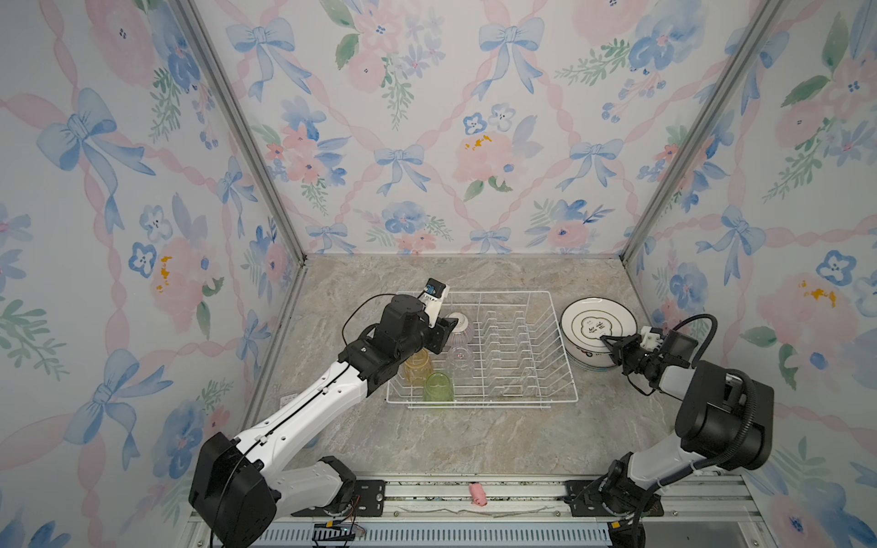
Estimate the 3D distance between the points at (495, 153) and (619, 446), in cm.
83.2
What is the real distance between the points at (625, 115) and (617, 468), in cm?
84.9
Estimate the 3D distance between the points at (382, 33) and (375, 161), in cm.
30.9
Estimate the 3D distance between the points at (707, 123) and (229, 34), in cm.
115.2
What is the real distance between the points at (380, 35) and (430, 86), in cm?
15.1
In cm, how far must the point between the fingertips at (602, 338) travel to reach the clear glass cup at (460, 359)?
41.4
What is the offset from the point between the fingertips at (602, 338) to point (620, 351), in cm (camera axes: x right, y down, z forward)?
-0.3, 2.0, -10.1
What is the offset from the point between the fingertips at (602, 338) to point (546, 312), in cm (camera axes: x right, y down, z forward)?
-14.9, -7.1, 2.5
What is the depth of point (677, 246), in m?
1.02
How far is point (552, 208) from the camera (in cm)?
112.3
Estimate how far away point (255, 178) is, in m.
0.98
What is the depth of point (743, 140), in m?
0.79
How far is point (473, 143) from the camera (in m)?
0.95
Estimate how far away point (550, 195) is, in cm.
107.8
